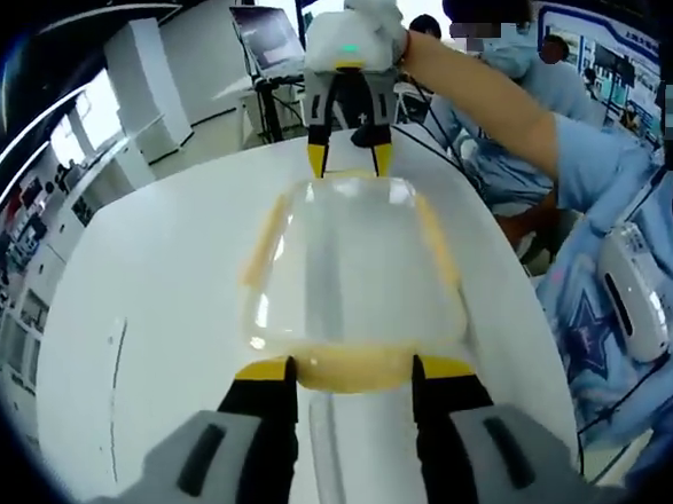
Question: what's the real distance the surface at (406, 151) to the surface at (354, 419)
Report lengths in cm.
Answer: about 42.9 cm

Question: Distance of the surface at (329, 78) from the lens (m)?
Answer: about 0.199 m

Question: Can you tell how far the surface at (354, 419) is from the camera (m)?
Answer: about 0.171 m

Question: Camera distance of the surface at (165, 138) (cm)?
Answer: about 266.0 cm

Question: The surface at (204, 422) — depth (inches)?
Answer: about 2.1 in

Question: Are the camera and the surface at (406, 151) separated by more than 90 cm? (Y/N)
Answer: N

